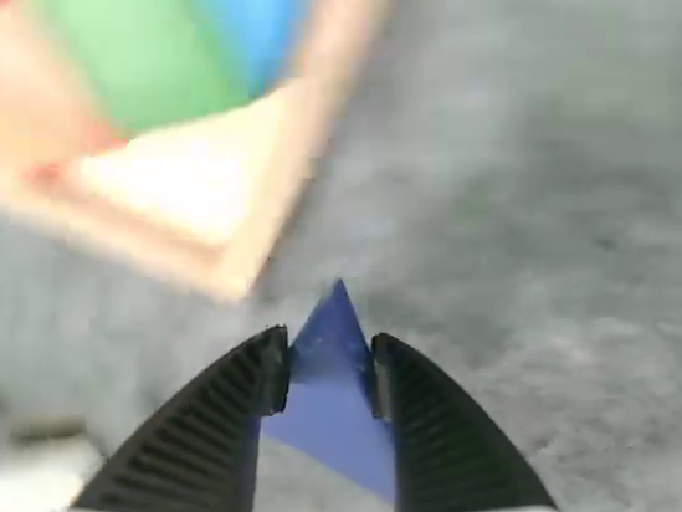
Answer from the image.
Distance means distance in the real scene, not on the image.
The direct distance between the spot at [496, 378] and the spot at [103, 27] works out to 5 inches.
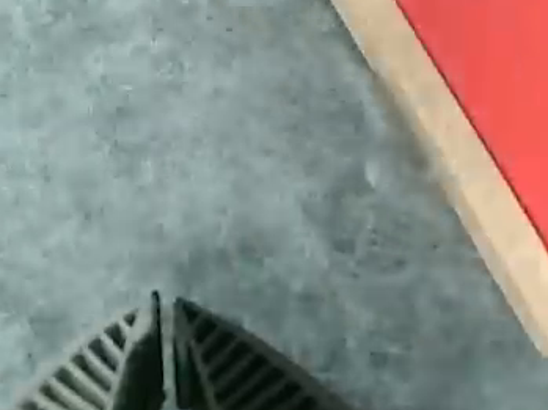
The direct distance between the spot at [509, 172] and the spot at [165, 247] works out to 3 inches.
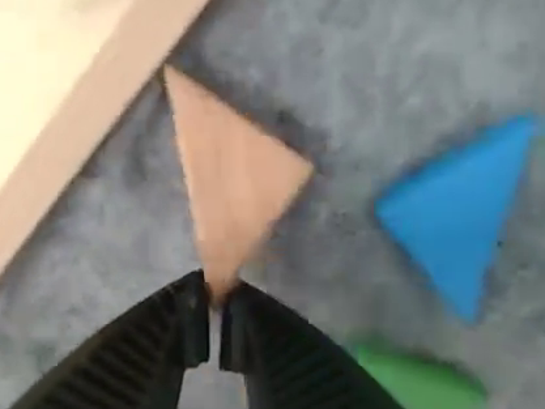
The direct distance between the spot at [89, 363] and the spot at [405, 116] works out to 3 inches.
